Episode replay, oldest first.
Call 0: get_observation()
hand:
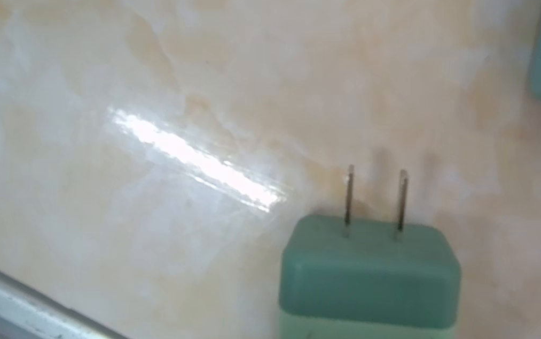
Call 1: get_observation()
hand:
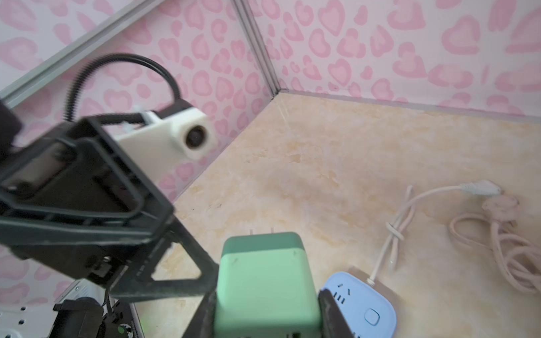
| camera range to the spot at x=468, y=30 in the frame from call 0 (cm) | 8.4 |
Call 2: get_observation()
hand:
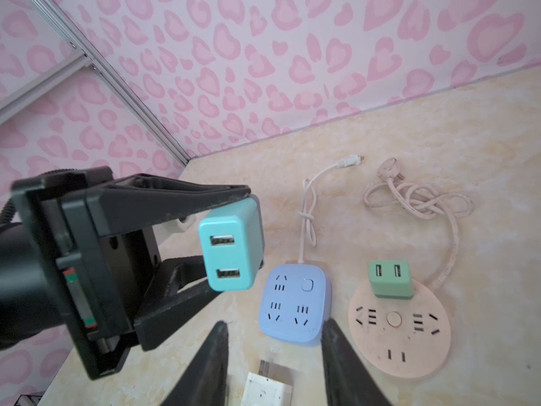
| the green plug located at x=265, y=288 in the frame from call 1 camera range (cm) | 8.7 |
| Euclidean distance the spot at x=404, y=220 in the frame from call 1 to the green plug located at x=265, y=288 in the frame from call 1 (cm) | 36.4 |
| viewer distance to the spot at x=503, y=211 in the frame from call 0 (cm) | 8.8 |
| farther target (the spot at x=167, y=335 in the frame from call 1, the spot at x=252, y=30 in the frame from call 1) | spot at x=252, y=30 in the frame from call 1 |
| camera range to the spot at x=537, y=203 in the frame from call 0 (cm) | 8.6 |
